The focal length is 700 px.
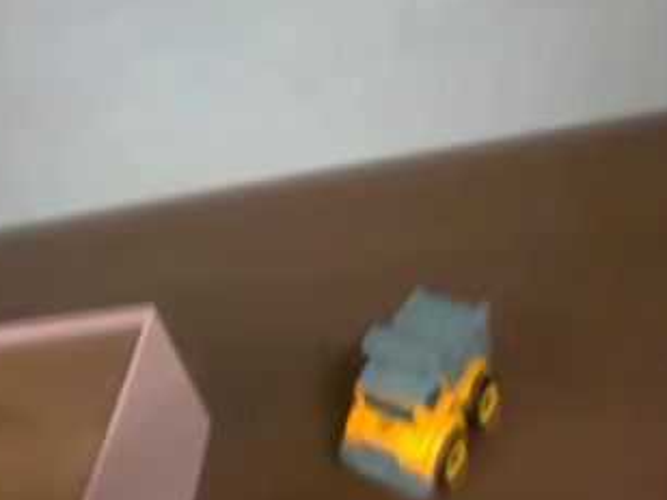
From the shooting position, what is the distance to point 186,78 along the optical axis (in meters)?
0.64

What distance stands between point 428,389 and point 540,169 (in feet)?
1.04

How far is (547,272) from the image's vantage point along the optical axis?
1.668 feet

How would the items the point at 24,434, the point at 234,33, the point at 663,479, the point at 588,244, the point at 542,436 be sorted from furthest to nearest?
the point at 234,33, the point at 588,244, the point at 24,434, the point at 542,436, the point at 663,479

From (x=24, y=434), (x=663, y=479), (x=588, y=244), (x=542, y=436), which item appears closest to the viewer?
(x=663, y=479)

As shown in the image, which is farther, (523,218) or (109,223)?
(109,223)

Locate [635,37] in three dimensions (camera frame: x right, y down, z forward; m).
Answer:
(0.261, -0.185, 0.612)

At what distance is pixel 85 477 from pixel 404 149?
1.345 ft

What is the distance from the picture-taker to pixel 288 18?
60.5cm

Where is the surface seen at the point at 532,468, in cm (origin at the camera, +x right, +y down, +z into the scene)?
(10.8, 11.9, 38.7)

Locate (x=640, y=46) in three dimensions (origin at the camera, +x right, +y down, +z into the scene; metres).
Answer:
(0.267, -0.178, 0.616)

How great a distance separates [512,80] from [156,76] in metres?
0.33

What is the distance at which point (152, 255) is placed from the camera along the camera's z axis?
2.092ft

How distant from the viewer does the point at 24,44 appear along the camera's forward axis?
2.035 feet

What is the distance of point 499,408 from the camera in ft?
1.39

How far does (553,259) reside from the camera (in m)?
0.52

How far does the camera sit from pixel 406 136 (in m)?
0.68

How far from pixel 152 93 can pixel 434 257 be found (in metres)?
0.31

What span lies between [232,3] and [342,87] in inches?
4.86

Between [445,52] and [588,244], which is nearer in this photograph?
[588,244]

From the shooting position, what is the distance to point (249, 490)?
0.41 metres

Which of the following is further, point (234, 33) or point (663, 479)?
point (234, 33)

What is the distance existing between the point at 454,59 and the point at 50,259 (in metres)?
0.42
